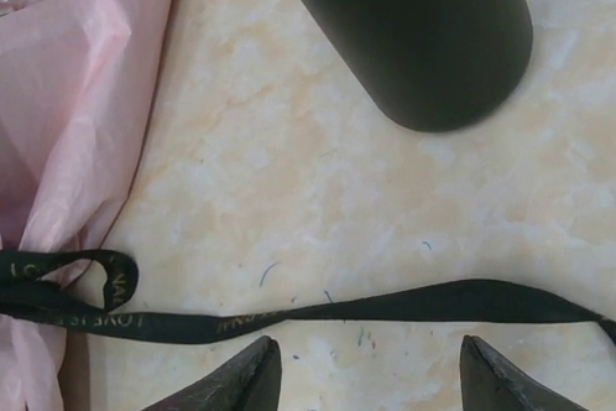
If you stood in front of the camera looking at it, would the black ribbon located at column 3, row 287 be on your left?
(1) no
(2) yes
1

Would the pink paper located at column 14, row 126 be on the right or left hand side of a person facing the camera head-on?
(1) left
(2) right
2

